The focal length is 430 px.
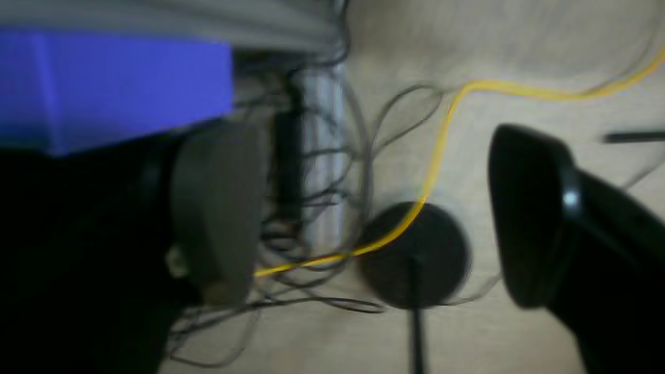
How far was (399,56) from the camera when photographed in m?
0.76

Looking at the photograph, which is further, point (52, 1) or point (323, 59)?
point (323, 59)

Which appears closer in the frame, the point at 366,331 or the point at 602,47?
the point at 602,47

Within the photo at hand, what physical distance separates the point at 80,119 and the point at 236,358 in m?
0.98

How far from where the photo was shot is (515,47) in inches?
28.29

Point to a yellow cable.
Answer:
[538,92]

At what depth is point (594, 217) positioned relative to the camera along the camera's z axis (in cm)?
7.1

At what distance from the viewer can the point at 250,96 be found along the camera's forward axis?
817mm

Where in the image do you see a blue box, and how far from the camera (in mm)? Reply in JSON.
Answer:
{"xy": [57, 90], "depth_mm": 146}

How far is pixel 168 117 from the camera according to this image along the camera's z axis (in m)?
0.20

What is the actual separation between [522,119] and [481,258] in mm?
286

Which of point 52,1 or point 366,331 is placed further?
point 366,331

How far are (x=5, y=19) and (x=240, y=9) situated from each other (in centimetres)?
19.1

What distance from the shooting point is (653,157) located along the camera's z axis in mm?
732

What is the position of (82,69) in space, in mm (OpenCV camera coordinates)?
(-84, -40, 155)

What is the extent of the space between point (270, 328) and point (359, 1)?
27.80 inches

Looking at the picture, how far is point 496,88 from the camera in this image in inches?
29.28

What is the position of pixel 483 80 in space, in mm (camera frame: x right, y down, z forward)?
(268, -189, 743)

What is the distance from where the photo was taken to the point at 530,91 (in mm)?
735
